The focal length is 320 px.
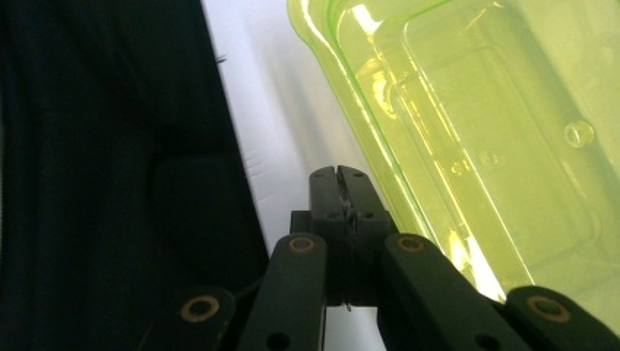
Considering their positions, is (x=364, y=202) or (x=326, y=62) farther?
(x=326, y=62)

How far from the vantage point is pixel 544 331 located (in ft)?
0.16

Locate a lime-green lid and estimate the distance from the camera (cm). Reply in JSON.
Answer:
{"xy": [474, 146], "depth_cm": 13.2}

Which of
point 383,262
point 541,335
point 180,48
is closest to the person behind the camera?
point 541,335

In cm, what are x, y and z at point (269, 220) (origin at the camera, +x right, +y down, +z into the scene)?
(-1.7, 1.9, 13.8)

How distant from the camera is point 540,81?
133 millimetres

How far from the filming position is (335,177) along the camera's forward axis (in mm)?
106

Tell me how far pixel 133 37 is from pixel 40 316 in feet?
0.44

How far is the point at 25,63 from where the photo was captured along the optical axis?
0.498 feet

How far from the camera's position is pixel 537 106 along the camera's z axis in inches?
5.22

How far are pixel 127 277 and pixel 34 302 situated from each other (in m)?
0.04

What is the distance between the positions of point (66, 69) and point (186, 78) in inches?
2.35

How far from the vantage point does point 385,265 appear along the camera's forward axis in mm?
70

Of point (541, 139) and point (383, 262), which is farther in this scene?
point (541, 139)

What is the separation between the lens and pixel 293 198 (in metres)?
0.14

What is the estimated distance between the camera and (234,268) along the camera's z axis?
139 millimetres

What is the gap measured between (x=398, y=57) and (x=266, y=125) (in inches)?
2.50

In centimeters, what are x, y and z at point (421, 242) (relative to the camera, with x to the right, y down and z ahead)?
(2.6, 1.5, 7.3)
